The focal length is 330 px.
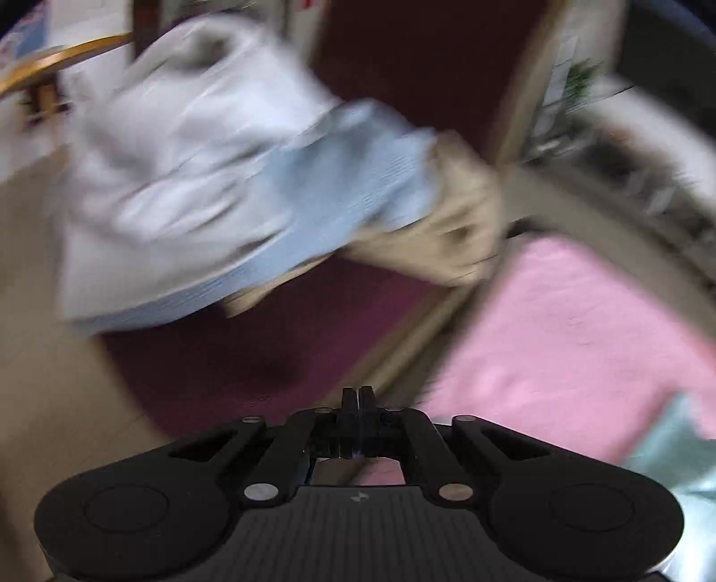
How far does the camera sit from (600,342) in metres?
0.297

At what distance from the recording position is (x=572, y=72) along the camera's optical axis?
130.5 centimetres

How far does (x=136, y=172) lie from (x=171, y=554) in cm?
14.7

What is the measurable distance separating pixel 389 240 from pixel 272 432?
183 millimetres

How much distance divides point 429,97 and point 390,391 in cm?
34.8

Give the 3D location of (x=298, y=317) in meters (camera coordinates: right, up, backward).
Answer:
(-0.038, 0.000, -0.202)

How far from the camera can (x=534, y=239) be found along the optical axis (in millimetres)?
416

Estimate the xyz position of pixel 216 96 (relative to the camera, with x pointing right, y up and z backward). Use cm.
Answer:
(-6.0, 9.3, -10.8)

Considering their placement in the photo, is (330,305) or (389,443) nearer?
(389,443)

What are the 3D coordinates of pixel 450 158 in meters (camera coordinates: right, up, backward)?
(0.074, 0.130, -0.244)

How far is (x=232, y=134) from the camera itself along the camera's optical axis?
0.124m

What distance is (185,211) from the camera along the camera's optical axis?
0.142 metres

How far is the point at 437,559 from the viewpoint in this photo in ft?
0.137

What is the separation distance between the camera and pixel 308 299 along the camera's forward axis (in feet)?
0.694

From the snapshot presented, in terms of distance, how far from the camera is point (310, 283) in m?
0.221

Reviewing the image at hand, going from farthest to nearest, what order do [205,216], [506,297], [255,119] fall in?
1. [506,297]
2. [205,216]
3. [255,119]

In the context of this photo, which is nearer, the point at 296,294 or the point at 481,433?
the point at 481,433

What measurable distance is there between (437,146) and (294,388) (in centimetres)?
22.6

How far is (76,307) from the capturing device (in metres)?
0.147

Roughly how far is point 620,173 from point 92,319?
7.812 feet

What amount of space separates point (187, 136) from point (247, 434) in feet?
0.382

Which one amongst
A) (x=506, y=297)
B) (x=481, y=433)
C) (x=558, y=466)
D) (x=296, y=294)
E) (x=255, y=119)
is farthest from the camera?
(x=506, y=297)

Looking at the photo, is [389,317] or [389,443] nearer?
[389,443]
